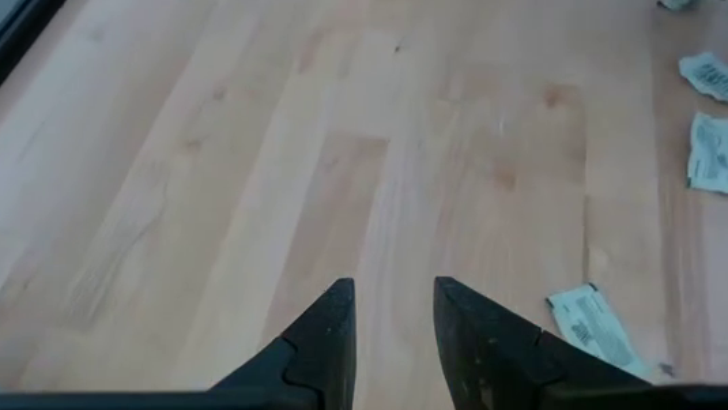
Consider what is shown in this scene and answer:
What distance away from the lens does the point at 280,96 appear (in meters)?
0.360

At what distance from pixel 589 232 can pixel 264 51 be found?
0.295m

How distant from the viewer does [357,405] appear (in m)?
0.248

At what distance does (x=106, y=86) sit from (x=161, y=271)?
0.190 m

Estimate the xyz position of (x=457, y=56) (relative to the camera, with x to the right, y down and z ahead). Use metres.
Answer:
(0.078, -0.123, 0.371)

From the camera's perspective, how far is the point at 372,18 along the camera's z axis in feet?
1.304

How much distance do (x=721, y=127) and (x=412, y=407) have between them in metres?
0.296

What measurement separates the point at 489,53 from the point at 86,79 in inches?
13.74

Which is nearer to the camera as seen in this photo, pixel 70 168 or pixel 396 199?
pixel 396 199

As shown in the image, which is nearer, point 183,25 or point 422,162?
point 422,162

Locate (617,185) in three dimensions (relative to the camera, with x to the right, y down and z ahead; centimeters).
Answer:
(17.4, -1.3, 30.7)

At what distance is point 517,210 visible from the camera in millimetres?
301

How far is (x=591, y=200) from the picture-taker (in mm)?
302

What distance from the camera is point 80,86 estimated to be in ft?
1.235

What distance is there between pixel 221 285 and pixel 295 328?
227mm

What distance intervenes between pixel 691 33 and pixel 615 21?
59mm

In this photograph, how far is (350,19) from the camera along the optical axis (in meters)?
0.398

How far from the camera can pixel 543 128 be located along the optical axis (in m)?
0.332

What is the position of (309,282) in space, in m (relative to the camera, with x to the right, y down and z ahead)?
(-0.036, 0.050, 0.284)

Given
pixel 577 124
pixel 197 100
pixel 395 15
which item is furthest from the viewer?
pixel 395 15

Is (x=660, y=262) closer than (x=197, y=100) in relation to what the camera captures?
Yes

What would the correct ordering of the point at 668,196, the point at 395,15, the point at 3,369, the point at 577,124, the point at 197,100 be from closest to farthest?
the point at 3,369, the point at 668,196, the point at 577,124, the point at 197,100, the point at 395,15

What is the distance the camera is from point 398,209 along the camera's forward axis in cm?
30.6
